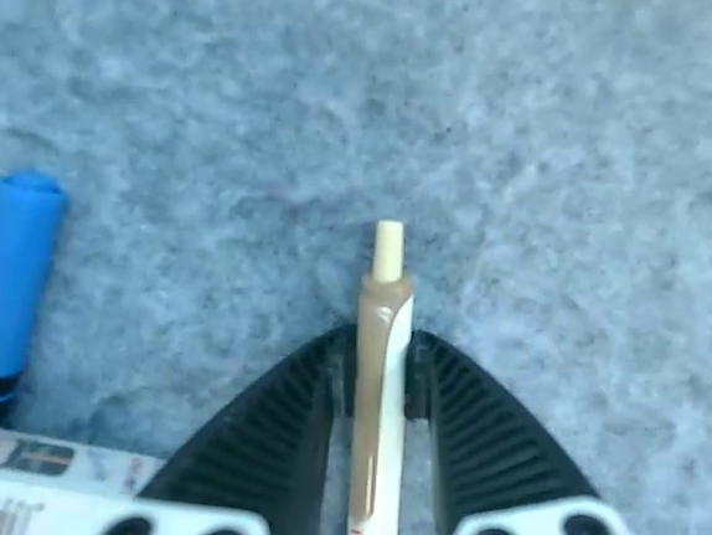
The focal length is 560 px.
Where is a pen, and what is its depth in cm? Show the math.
Position in the image: (382, 299)
Endpoints: (356, 376), (404, 379)
Apparent size = √((404 − 356)² + (379 − 376)²) = 48 px
True size ≈ 1.0 cm
Distance = focal length × true size ÷ apparent size = 560 × 1.0 ÷ 48 = 11.7 cm
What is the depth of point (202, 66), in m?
0.12
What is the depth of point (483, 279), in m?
0.13
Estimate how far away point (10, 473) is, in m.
0.10
